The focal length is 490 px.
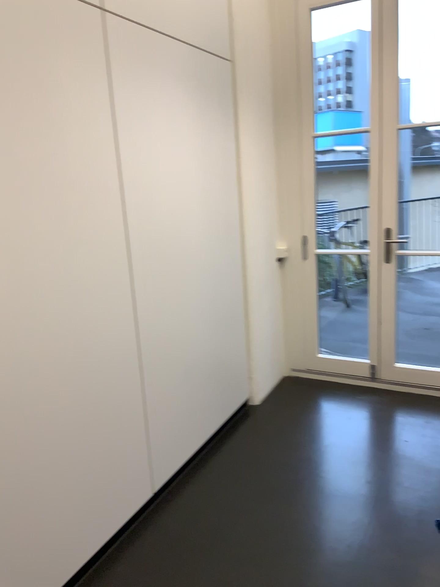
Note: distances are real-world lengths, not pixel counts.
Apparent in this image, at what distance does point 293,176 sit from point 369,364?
1.41 meters

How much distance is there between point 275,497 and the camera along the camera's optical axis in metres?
2.30

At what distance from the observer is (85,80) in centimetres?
180

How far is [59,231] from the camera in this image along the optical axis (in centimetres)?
171

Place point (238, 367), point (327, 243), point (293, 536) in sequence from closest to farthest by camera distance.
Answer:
point (293, 536)
point (238, 367)
point (327, 243)

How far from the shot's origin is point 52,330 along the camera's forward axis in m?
1.70

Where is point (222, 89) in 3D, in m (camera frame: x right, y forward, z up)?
(0.02, 2.79, 1.13)

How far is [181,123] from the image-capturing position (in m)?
2.40

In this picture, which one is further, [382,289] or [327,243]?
[327,243]

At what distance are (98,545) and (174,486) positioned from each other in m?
0.55

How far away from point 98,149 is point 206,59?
1059 millimetres

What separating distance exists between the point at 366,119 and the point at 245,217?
994 mm

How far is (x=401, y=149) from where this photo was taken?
3051 mm

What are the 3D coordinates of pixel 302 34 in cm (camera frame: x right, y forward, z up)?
(54, 316, 163)

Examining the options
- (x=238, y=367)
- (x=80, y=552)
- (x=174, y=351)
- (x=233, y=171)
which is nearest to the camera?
(x=80, y=552)

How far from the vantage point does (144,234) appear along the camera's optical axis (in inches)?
85.7

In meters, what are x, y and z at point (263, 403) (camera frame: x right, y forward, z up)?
(0.30, 3.29, -0.78)

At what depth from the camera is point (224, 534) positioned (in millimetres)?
2088

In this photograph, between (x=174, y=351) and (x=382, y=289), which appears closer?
(x=174, y=351)

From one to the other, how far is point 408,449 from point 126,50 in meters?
2.39

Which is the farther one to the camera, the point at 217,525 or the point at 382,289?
the point at 382,289

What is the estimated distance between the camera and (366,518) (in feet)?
6.97

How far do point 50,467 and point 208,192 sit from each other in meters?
1.59
